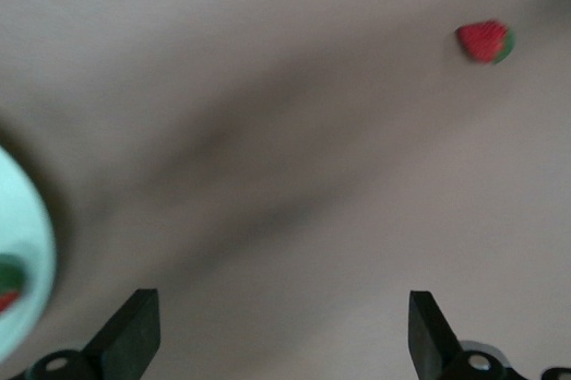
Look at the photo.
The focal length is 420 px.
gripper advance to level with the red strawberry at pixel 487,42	0.151 m.
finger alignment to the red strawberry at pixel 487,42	Right: 0.136 m / up: 0.120 m.
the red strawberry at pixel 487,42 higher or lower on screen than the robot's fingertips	Higher.
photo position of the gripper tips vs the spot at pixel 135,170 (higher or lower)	Lower.
